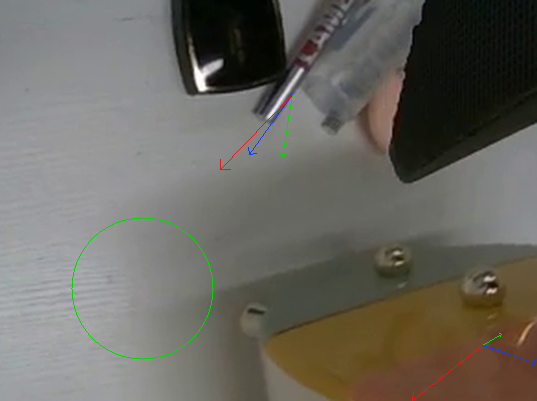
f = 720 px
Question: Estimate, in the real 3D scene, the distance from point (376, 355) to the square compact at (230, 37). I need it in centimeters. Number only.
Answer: 21.1

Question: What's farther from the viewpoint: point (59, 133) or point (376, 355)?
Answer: point (59, 133)

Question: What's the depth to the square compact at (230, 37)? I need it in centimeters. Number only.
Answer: 44.6

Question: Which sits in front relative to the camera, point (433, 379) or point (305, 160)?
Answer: point (433, 379)

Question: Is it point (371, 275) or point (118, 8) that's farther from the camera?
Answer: point (371, 275)

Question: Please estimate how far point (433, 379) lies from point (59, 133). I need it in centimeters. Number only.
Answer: 24.8

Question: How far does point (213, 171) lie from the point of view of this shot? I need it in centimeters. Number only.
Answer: 46.9

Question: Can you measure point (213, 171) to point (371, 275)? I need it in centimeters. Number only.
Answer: 13.6

